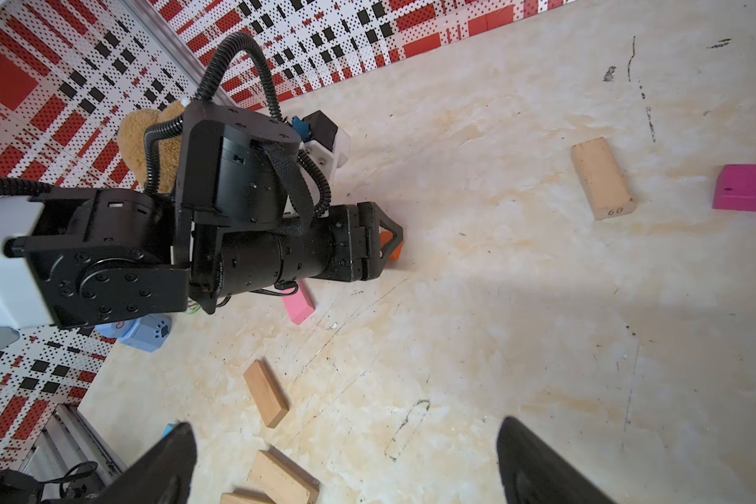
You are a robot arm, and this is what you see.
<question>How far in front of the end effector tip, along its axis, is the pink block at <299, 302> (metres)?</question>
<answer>0.262 metres.</answer>
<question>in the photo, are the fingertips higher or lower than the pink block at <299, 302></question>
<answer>Lower.</answer>
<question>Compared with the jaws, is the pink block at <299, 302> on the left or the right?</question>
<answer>Left.</answer>
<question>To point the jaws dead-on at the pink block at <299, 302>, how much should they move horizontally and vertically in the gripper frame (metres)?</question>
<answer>Left: 0.053 metres; down: 0.119 metres.</answer>
